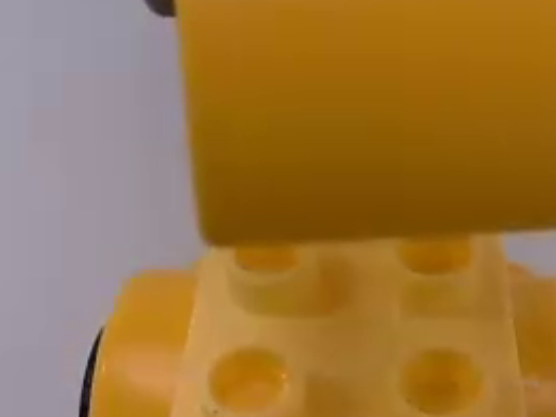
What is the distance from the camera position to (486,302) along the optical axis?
0.079 m

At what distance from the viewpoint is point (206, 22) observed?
0.049 meters

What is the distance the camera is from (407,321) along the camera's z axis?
0.254 ft

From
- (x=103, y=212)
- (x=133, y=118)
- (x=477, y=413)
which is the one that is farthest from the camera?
(x=133, y=118)

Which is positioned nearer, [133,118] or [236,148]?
[236,148]

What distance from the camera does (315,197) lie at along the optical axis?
2.08 inches

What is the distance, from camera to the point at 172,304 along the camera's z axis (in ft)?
0.302

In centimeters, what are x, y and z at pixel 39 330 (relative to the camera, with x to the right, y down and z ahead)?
(-3.8, 2.0, 13.6)

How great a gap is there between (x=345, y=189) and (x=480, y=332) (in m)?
0.030

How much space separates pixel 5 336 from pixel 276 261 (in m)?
0.069

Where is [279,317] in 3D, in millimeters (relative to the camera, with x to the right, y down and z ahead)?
(0, 10, 79)

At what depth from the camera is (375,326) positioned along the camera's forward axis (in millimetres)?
77

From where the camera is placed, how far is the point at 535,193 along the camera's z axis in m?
0.052

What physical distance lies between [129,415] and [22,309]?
6.0cm

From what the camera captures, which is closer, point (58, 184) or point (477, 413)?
point (477, 413)

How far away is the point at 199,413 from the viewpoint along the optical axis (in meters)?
0.072

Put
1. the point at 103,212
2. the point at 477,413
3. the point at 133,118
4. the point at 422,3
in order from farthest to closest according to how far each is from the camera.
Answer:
the point at 133,118
the point at 103,212
the point at 477,413
the point at 422,3

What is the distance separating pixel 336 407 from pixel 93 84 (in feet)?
0.432

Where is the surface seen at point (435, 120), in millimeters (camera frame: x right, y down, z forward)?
(9, -5, 50)

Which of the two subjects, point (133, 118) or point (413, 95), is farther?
point (133, 118)

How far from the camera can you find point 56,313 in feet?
0.454

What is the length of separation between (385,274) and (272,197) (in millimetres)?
32
